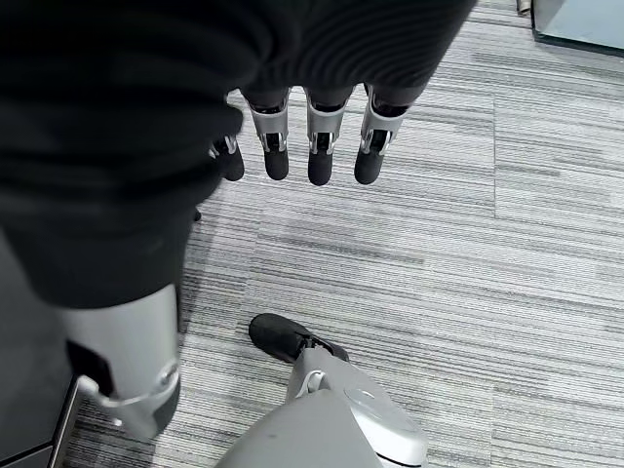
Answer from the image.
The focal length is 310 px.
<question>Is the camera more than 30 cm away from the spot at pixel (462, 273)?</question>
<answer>yes</answer>
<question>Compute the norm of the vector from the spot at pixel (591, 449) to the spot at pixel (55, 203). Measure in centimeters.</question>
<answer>about 76.7 cm</answer>
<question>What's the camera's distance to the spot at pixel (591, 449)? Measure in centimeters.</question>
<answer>about 49.4 cm</answer>
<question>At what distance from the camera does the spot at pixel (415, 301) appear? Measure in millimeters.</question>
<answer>about 568 mm</answer>
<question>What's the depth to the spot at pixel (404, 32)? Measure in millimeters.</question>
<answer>about 58 mm</answer>
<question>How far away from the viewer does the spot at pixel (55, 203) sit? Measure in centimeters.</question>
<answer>about 7.2 cm</answer>
